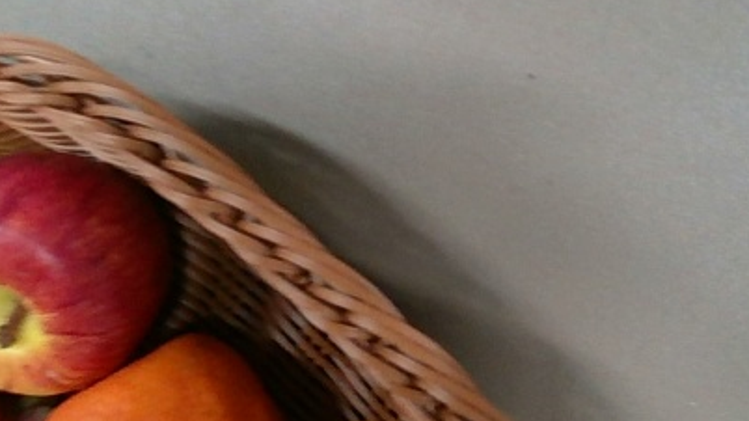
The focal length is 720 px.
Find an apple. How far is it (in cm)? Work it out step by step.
Location: (36, 261)
Edge pixels: (27, 394), (44, 153)
Size in the image = √((44 − 27)² + (394 − 153)²) = 242 px
Actual size ≈ 7.1 cm
Depth = focal length × actual size ÷ size in the image = 720 × 7.1 ÷ 242 = 21.1 cm
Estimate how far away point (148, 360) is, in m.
0.21
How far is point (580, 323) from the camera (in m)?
0.22
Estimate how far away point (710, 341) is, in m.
0.21
